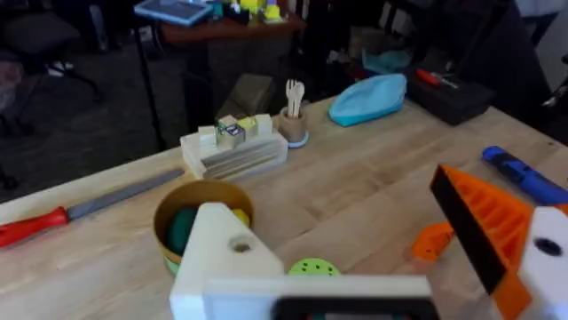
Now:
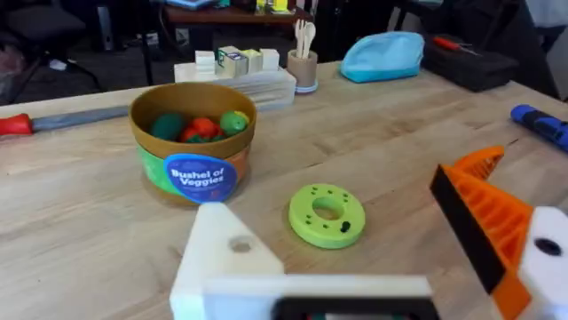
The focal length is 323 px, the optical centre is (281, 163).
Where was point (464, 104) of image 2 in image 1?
[442, 143]
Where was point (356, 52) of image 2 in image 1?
[343, 101]
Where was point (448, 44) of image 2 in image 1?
[429, 79]
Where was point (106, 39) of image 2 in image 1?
[101, 39]
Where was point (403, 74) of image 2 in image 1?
[387, 111]
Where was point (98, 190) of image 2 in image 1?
[131, 278]
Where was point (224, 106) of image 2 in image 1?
[227, 198]
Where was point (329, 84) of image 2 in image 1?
[319, 131]
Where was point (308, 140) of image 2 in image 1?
[300, 204]
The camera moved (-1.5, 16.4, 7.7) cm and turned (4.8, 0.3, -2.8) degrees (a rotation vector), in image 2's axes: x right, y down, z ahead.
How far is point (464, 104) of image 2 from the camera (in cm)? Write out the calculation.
Match in image 1: (442, 143)
Lens distortion: small
Corrected for the turn = (442, 143) rotated by (-4.8, -0.3, 2.8) degrees = (440, 178)
Disparity in y = 178 - 104 = 74 px
Pixels from centre = 178 - 163 = 15 px
Depth = (focal length × move down - pixels from centre × move ahead) / disparity = (323 × 16.4 - 15 × 7.7) / 74 = (5297.2 - 115.5) / 74 = 5181.7 / 74 = 70.0 cm
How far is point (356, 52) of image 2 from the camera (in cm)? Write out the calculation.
Match in image 1: (343, 101)
Lens distortion: small
Corrected for the turn = (343, 101) rotated by (-4.8, -0.3, 2.8) degrees = (343, 132)
Disparity in y = 132 - 52 = 80 px
Pixels from centre = 132 - 163 = -31 px
Depth = (focal length × move down - pixels from centre × move ahead) / disparity = (323 × 16.4 - (-31) × 7.7) / 80 = (5297.2 - (-238.7)) / 80 = 5535.9 / 80 = 69.2 cm
